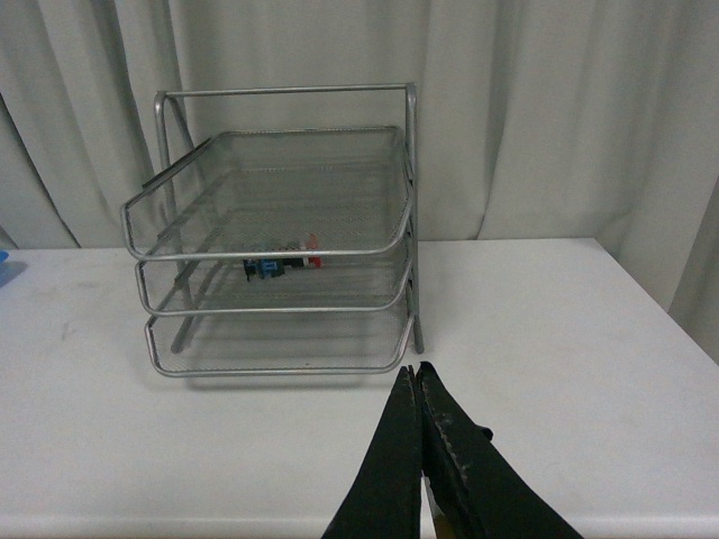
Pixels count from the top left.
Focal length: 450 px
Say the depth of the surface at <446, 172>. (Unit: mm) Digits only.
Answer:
658
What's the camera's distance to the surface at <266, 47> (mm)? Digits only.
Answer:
571
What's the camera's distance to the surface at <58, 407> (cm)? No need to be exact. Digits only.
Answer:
45
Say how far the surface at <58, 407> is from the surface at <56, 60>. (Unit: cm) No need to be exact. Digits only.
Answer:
45
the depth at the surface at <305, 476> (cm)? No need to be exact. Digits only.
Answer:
37
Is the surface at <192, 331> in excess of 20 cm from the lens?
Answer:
Yes
